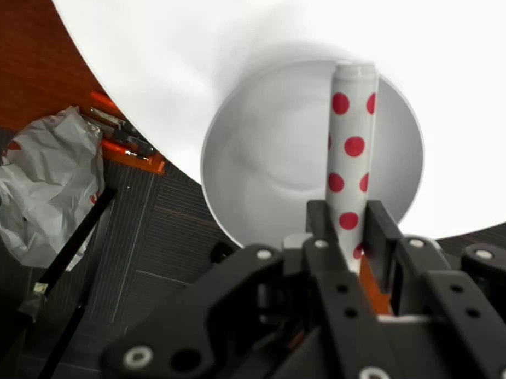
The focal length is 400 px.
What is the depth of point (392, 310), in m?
0.13
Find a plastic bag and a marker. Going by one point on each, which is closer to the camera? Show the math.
Plastic bag: at (50, 188), depth ≈ 89.7 cm
Marker: at (353, 143), depth ≈ 15.2 cm
Depths: 15.2 < 89.7
Answer: marker
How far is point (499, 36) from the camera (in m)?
0.34
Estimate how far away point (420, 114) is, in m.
0.36
